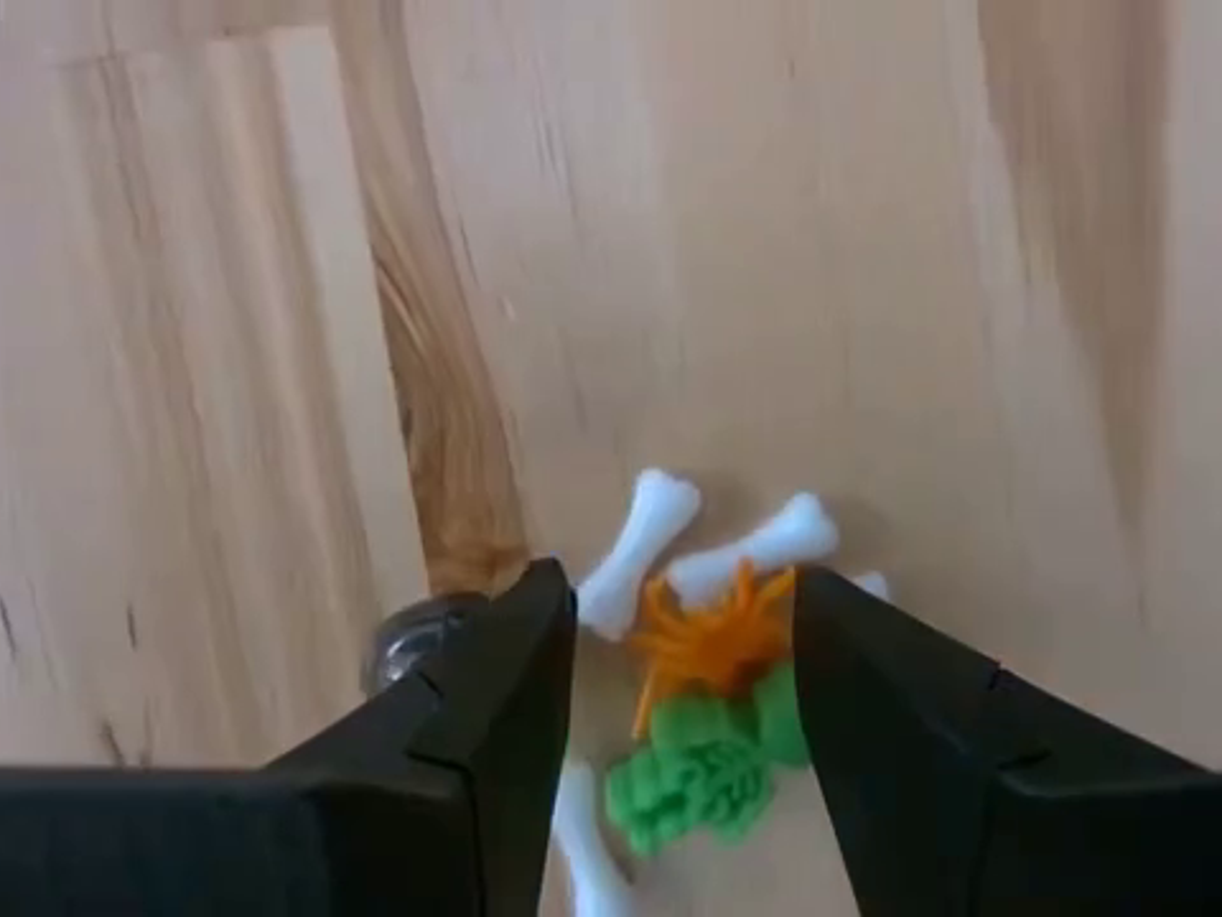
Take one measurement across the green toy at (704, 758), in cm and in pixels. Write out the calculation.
True span ≈ 2.2 cm
Edges: (685, 697), (730, 843)
Span in the image = sqrt((730 - 685)^2 + (843 - 697)^2) = 153 px
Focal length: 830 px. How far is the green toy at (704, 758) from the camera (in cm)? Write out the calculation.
Distance = focal length * true span / span in the image = 830 * 2.2 / 153 = 11.9 cm
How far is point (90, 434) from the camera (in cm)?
12.2
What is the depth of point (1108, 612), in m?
0.12
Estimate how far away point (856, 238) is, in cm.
12.3
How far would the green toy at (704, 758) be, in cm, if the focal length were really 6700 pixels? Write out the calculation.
Distance = focal length * true span / span in the image = 6700 * 2.2 / 153 = 96.3 cm
